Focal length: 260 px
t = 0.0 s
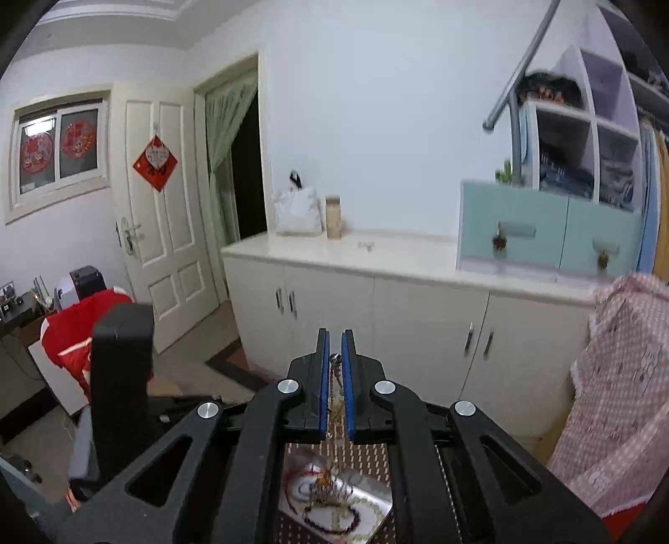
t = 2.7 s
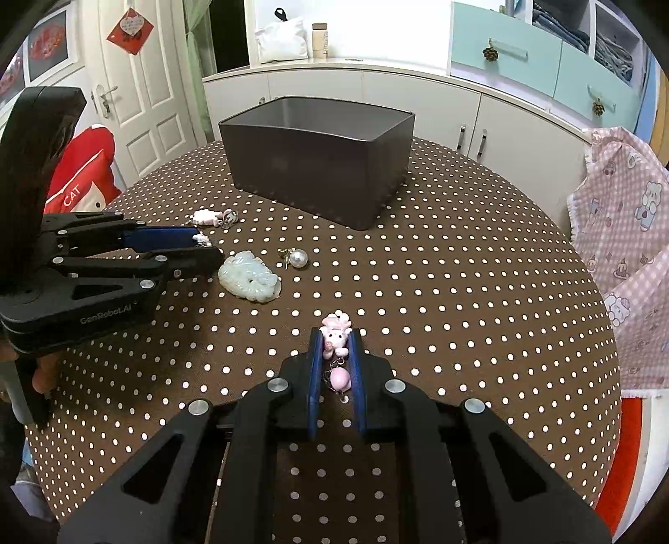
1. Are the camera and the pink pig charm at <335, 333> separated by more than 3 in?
Yep
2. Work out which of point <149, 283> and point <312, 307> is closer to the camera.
Point <149, 283>
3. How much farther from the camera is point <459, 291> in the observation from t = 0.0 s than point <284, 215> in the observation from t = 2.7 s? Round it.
20 in
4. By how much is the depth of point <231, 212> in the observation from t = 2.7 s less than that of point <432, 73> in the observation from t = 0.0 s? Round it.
26 in
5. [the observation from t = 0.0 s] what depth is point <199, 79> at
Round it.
57 in
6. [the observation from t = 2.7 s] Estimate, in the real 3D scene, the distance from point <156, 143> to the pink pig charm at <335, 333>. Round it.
80 in
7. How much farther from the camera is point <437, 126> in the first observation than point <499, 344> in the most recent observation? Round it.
32 in
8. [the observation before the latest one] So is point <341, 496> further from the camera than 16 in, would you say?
Nope
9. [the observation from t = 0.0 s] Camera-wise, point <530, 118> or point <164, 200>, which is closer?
Point <530, 118>
